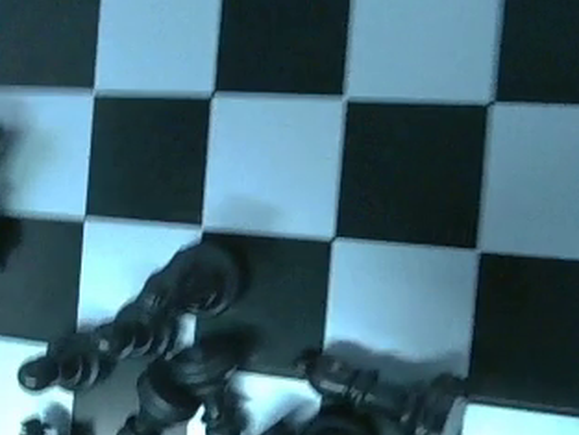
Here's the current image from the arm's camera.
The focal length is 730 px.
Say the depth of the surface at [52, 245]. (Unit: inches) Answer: I'd estimate 7.1 inches.
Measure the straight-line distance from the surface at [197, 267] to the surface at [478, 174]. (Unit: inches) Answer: My estimate is 2.5 inches.
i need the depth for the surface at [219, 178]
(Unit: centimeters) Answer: The depth is 17.1 centimeters.
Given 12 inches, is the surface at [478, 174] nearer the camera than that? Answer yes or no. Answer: Yes
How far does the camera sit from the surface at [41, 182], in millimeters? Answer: It's 183 millimeters away.
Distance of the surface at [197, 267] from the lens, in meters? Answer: Roughly 0.158 meters from the viewpoint.
